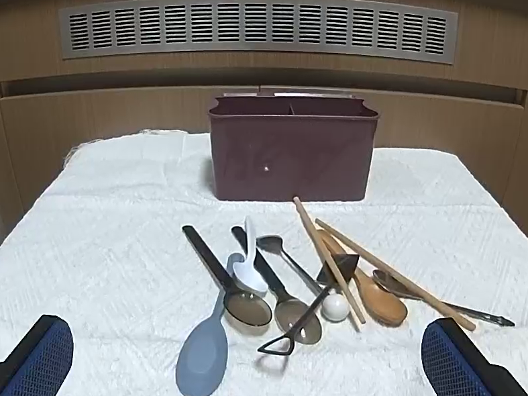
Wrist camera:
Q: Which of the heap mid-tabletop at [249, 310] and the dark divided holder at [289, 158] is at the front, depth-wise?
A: the heap mid-tabletop
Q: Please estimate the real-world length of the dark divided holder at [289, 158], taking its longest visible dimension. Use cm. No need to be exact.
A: about 18 cm
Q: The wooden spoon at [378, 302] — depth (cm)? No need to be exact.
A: about 32 cm
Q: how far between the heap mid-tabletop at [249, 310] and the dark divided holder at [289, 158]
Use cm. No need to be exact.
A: about 19 cm
